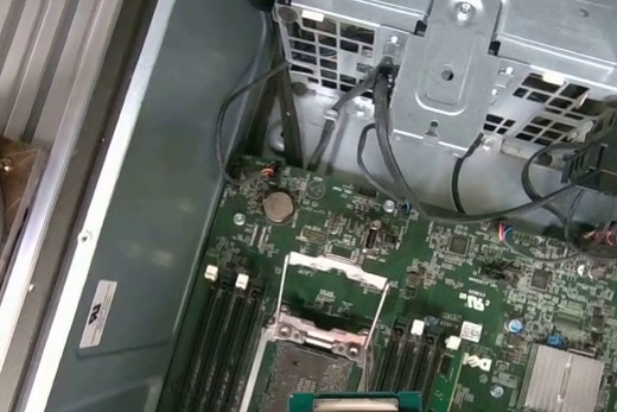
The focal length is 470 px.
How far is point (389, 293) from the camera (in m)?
0.313
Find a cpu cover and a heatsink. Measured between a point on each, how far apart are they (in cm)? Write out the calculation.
Cpu cover: at (336, 266), depth ≈ 31.5 cm
Heatsink: at (566, 381), depth ≈ 29.9 cm
Gap in the image plane ≈ 16.4 cm
Depth gap = 31.5 - 29.9 = 1.6 cm
Straight-line distance = √(gap in the image plane² + depth gap²) = √(16.4² + 1.6²) = 16.5 cm
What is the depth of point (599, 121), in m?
0.263
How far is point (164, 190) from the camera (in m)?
0.233
